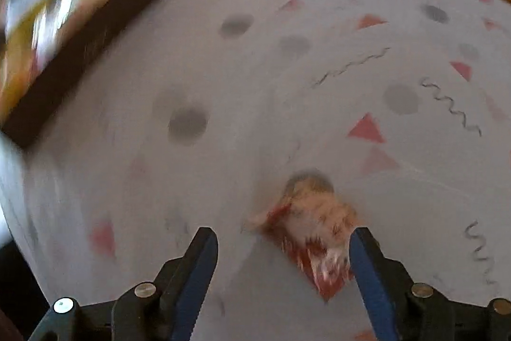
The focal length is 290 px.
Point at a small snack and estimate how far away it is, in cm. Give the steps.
Position in the image: (317, 231)
Opposite edges: (289, 259), (348, 203)
Apparent span = sqrt((348 - 289)^2 + (259 - 203)^2) = 81 px
Real span ≈ 4.2 cm
Distance from the camera = focal length * real span / apparent span = 290 * 4.2 / 81 = 15.0 cm
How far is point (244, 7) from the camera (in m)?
0.266
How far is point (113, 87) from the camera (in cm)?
21.7
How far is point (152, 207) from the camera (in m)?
0.169
